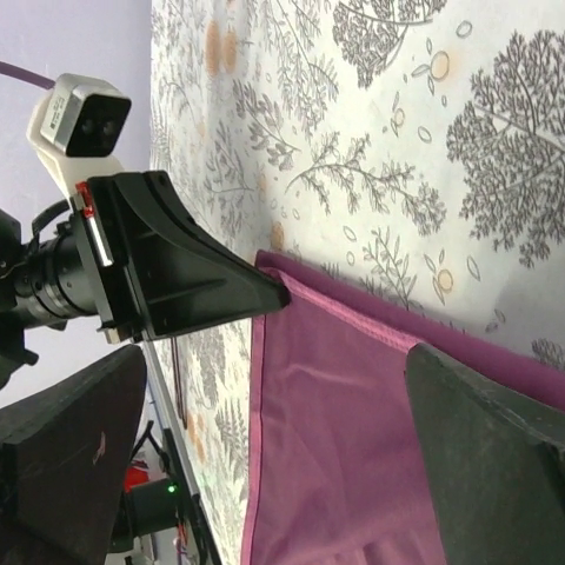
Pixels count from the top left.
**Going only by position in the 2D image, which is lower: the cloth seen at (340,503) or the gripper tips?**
the cloth seen at (340,503)

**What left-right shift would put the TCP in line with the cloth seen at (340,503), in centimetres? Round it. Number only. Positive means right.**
3

